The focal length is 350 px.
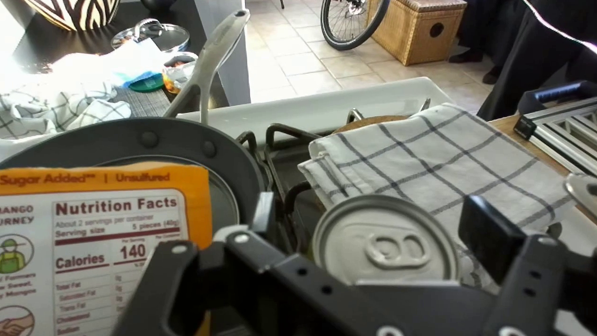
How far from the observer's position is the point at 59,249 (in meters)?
0.150

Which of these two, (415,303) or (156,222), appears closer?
(415,303)

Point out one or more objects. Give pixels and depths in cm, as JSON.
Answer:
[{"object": "tiled floor", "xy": [299, 49], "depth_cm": 278.2}, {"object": "wicker box", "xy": [393, 31], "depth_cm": 270.9}, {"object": "bicycle wheel", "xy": [347, 45], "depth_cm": 269.7}]

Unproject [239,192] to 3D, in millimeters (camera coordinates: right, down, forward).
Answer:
(-47, 20, 277)

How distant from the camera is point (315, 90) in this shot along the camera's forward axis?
2329mm

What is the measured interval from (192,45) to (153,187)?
90.3cm

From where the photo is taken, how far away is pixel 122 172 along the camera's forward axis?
175mm

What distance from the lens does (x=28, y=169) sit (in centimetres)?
15.7

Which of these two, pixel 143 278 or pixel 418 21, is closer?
pixel 143 278

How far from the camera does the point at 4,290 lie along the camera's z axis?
0.138 metres

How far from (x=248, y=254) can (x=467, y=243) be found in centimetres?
10.0

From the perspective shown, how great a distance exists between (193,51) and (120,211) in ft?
2.867

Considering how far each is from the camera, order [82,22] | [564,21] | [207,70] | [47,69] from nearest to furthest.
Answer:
[207,70] < [564,21] < [47,69] < [82,22]

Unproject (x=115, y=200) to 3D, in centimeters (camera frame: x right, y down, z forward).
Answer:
(-8.9, 1.6, 16.9)

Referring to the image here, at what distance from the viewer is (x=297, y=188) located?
0.313 metres

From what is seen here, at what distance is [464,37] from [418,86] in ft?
8.797

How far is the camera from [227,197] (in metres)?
0.279

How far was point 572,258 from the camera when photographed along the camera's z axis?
11.2cm
